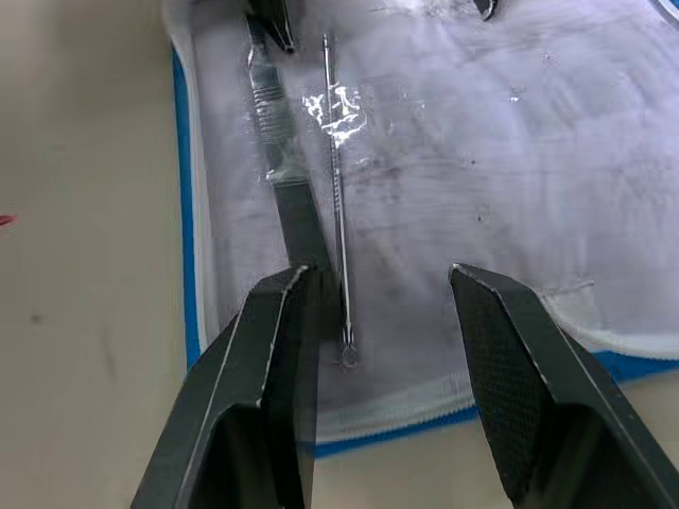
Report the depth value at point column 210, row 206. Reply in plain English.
By my estimate, point column 210, row 206 is 119 mm from the camera.
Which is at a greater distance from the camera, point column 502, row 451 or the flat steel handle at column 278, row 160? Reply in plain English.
Between point column 502, row 451 and the flat steel handle at column 278, row 160, the one lying at greater depth is the flat steel handle at column 278, row 160.
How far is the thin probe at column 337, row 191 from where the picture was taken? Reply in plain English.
The thin probe at column 337, row 191 has a depth from the camera of 119 mm.
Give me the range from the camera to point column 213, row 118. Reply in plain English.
The distance between the lens and point column 213, row 118 is 132 mm.
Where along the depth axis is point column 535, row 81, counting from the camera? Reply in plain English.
Point column 535, row 81 appears at a camera distance of 139 mm.
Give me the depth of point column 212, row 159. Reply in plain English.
Measured from the camera, point column 212, row 159 is 125 mm away.
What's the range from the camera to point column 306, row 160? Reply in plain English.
The distance between the camera and point column 306, row 160 comes out to 123 mm.
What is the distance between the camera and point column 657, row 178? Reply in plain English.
The distance between the camera and point column 657, row 178 comes out to 125 mm.
